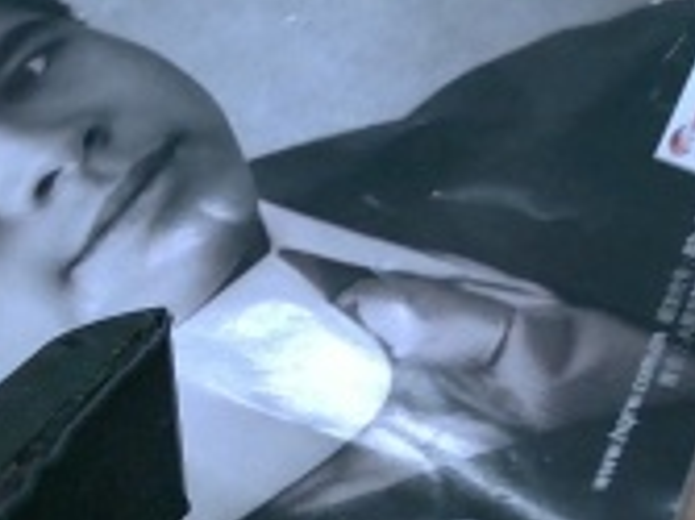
Tell me if pixel column 289, row 438 is farther away than pixel column 405, row 27. Reply YES or NO. NO.
distance from camera to pixel column 493, row 447 (meters)? A rough figure will do. Number only. 0.11
Please give distance of pixel column 493, row 447 from pixel column 226, row 239. Use meters. A rough figure will do. Number only. 0.05
How far is pixel column 405, row 27 to pixel column 680, row 193 (meters)? A rough figure will do. Number only. 0.06
Depth reading at pixel column 226, row 239 (meters)? A rough figure will do. Number only. 0.14
Order pixel column 680, row 193 and pixel column 35, row 201 by distance to the camera: which is closest? pixel column 680, row 193
What depth would a depth sensor at the camera report for pixel column 447, row 418 (meters)? A rough figure will do. Number only. 0.11
Distance between pixel column 447, row 418 and pixel column 35, row 201 please
Use meters. A rough figure will do. Number only. 0.08
